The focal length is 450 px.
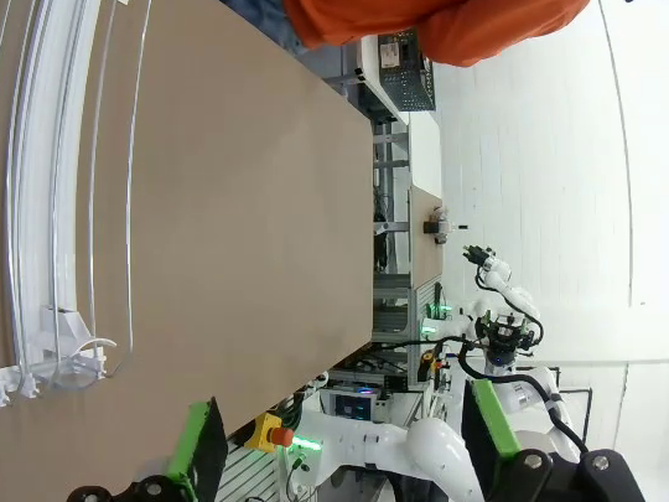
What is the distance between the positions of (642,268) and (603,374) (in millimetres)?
1082

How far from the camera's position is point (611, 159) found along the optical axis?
11.974 feet

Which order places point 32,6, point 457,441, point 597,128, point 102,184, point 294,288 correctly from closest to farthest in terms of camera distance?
point 32,6 → point 102,184 → point 294,288 → point 457,441 → point 597,128

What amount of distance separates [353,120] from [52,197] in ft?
2.690

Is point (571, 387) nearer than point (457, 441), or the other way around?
point (457, 441)

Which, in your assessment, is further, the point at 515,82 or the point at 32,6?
the point at 515,82

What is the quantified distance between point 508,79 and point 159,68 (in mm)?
4299

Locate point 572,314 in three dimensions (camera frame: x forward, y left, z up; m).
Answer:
(3.794, -2.254, -0.571)

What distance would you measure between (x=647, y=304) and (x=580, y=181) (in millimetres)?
1339

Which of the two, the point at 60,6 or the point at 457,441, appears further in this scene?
the point at 457,441

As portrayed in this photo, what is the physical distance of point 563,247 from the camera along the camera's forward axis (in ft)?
12.587

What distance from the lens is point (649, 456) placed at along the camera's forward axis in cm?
335.7

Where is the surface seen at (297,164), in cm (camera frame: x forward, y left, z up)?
(77.4, 6.4, 15.3)

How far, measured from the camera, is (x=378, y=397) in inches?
111.44

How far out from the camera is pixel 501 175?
13.249 feet

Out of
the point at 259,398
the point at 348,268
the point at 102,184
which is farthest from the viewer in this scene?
the point at 348,268

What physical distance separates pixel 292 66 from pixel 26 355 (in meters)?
0.634

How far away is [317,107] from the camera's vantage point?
84.7 cm

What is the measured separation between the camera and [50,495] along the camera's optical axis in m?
0.300

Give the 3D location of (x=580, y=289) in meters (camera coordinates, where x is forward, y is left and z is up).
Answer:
(3.772, -2.312, -0.334)

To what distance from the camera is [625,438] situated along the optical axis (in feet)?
11.470

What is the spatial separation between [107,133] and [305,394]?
851 mm

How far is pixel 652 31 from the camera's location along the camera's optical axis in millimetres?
3405
